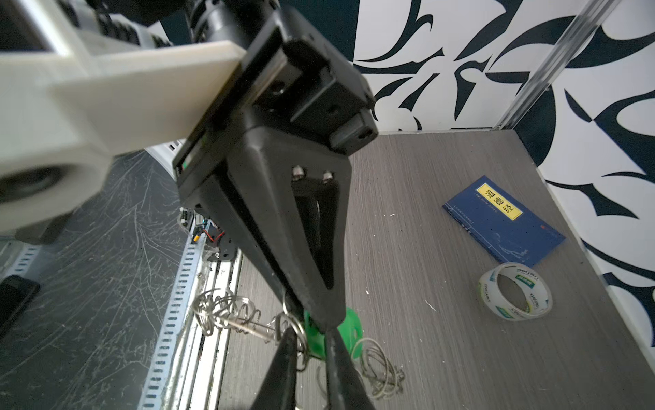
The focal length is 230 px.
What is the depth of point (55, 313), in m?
0.447
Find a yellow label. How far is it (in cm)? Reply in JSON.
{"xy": [506, 207], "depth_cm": 50.3}
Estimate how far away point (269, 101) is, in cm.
9.2
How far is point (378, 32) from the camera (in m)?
0.511
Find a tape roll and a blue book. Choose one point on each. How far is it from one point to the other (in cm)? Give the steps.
Tape roll: pixel (533, 286), depth ≈ 41.2 cm
Blue book: pixel (508, 229), depth ≈ 47.9 cm
Gap across the image ≈ 9.1 cm
Depth gap = 47.9 − 41.2 = 6.7 cm
Straight-line distance = √(gap across the image² + depth gap²) = √(9.1² + 6.7²) = 11.3 cm
